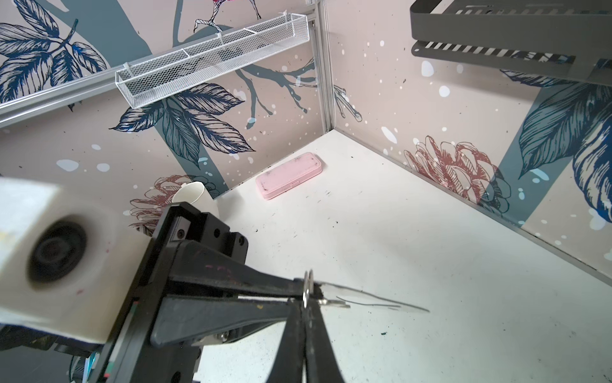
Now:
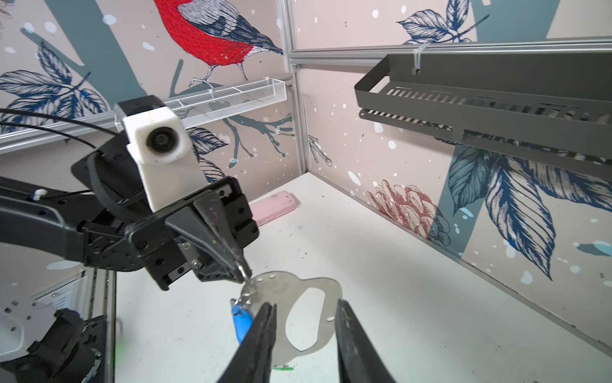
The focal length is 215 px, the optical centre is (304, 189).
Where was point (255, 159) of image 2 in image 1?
[275, 117]
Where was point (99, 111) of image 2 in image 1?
[98, 69]
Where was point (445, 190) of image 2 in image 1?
[513, 147]
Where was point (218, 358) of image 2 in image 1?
hidden
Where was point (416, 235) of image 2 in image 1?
[465, 201]
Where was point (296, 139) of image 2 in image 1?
[319, 91]
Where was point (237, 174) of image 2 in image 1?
[256, 135]
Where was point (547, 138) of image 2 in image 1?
out of view
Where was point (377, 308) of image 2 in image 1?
[421, 283]
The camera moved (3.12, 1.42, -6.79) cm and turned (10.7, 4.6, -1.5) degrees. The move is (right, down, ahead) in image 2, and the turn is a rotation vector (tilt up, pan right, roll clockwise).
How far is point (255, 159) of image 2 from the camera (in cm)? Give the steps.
Same point in image 1: (275, 117)
Lens distortion: small
Without the rotation = (275, 117) rotated by (-10.7, -4.6, 1.5) degrees = (260, 158)
Disparity in x = 260 − 255 = 5 px, too small to triangulate
Depth ≈ 83.6 cm
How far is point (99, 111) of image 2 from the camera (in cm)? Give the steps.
Same point in image 1: (98, 69)
Lens distortion: small, but non-square pixels can throw off triangulation
Depth ≈ 52.9 cm
